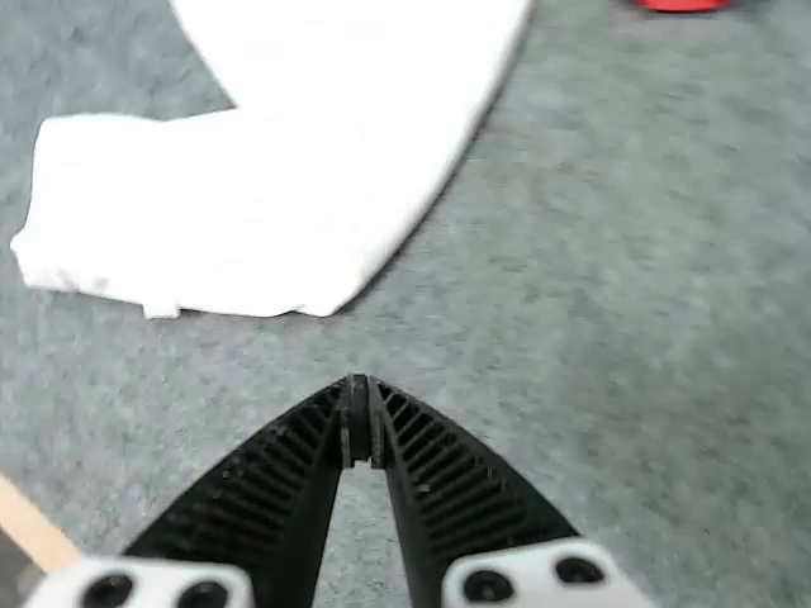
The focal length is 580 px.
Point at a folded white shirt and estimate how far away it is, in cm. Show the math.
Location: (280, 166)
Edge pixels: (33, 158), (459, 158)
Size in the image = 459 - 33 = 426 px
True size: about 18.5 cm
Distance = focal length * true size / size in the image = 580 * 18.5 / 426 = 25.2 cm
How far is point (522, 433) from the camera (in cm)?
22.4
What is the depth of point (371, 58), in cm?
23.1
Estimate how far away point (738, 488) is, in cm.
21.1
